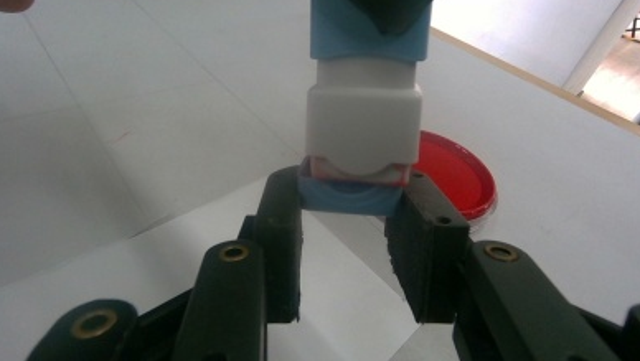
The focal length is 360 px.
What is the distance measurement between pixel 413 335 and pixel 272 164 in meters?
0.11

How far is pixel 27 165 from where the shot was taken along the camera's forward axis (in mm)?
170

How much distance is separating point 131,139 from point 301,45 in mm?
195

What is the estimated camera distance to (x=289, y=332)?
0.441ft

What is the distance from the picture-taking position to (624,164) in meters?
0.28

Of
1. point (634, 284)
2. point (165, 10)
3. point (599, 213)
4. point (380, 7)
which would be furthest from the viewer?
point (165, 10)

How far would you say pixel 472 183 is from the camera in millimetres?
205

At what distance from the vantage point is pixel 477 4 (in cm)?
148.9

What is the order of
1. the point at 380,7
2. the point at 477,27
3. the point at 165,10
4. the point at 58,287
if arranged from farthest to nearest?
the point at 477,27, the point at 165,10, the point at 58,287, the point at 380,7

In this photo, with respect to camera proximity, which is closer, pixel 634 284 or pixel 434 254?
pixel 434 254

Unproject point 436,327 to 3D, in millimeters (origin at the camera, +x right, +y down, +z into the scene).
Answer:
(47, 60, 147)

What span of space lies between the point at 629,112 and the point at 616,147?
2218mm

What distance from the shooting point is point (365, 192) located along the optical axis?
3.32 inches

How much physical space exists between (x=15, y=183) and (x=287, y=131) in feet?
0.47

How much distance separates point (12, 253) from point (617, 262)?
287mm

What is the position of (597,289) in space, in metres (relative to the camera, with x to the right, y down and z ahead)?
(0.137, 0.054, 0.180)

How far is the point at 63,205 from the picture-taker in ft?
0.51

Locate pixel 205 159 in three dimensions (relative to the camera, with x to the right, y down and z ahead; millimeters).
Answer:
(-63, -12, 196)

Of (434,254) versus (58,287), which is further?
(58,287)

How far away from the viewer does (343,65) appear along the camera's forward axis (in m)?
0.07

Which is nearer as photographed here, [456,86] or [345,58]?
[345,58]

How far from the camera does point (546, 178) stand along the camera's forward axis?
0.24 m

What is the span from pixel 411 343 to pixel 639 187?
0.23 m
